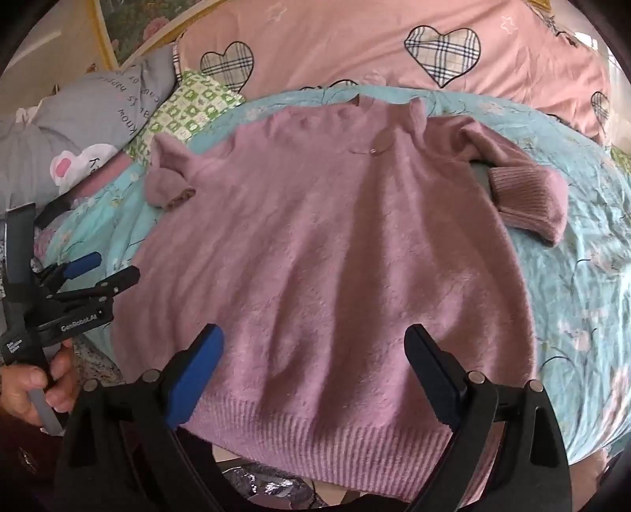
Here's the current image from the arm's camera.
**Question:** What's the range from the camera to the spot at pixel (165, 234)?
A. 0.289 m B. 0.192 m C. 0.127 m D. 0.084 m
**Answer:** A.

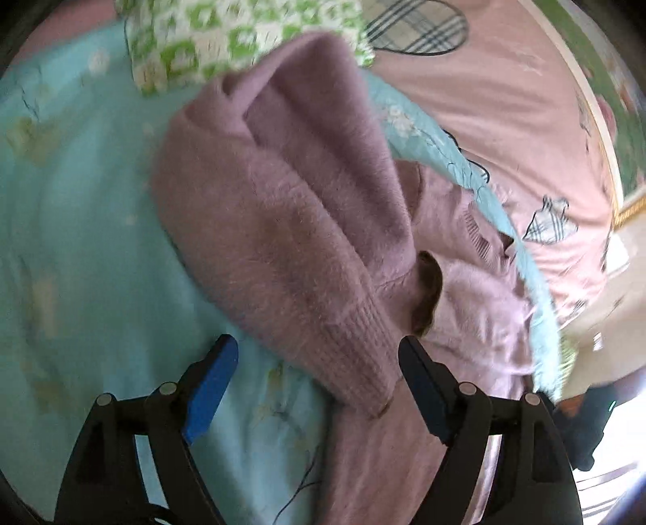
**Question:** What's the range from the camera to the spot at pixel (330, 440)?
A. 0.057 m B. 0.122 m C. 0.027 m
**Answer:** B.

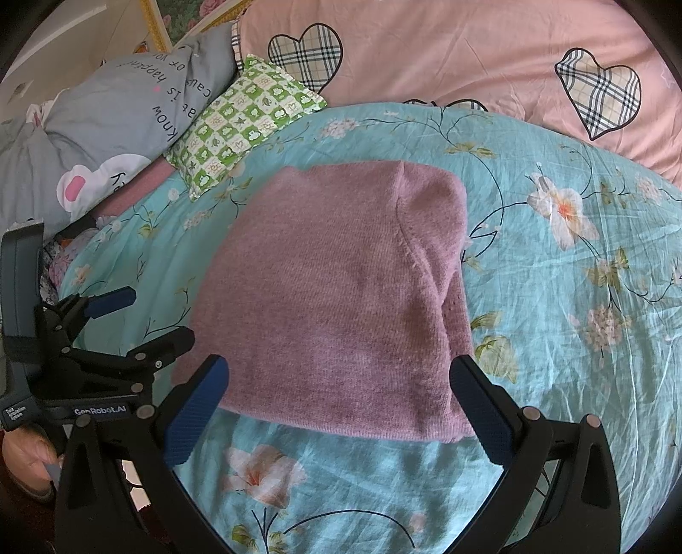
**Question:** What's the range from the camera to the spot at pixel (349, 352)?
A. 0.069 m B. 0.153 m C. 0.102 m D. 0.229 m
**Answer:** B.

